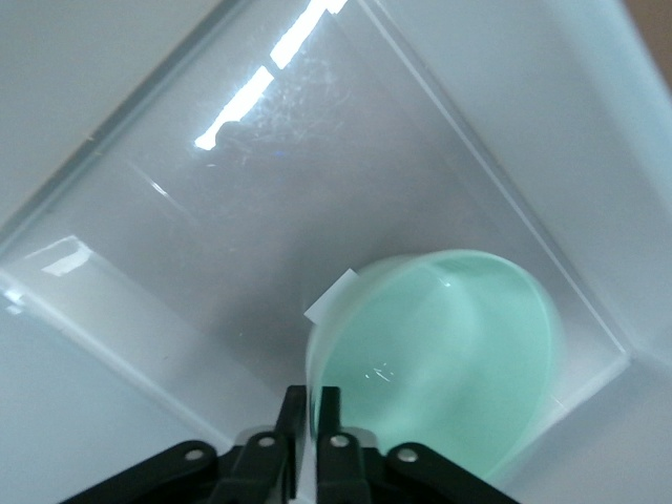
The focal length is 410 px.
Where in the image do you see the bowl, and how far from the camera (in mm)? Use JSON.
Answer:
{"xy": [452, 357], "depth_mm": 219}

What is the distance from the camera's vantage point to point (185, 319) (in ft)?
0.676

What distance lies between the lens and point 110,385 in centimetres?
21.1

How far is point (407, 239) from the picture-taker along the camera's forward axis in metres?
0.207

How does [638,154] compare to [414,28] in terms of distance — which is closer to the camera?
[414,28]

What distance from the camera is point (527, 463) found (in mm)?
248

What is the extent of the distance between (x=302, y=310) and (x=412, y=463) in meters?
0.116

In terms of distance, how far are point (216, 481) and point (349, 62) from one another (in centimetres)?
16.7

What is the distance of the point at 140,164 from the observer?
0.595 ft

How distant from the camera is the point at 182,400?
220 mm

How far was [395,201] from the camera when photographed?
200 millimetres

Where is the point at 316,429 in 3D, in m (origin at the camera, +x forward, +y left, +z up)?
(0.133, 0.007, -0.057)

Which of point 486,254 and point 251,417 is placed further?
point 251,417

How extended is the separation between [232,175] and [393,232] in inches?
3.23

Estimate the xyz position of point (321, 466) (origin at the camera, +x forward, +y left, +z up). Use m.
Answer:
(0.105, 0.005, -0.054)

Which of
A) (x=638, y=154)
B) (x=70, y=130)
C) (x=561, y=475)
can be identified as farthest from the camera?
(x=561, y=475)

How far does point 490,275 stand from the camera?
0.195 meters

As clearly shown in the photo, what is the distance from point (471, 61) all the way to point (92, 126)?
0.170 metres
